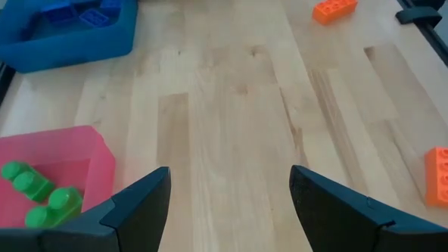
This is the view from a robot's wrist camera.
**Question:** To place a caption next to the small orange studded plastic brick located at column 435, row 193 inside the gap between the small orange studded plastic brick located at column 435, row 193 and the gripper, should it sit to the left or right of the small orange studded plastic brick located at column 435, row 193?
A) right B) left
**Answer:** B

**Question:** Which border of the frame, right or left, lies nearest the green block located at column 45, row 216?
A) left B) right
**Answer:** A

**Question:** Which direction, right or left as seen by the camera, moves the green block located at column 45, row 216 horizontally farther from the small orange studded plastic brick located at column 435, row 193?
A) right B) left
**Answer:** B

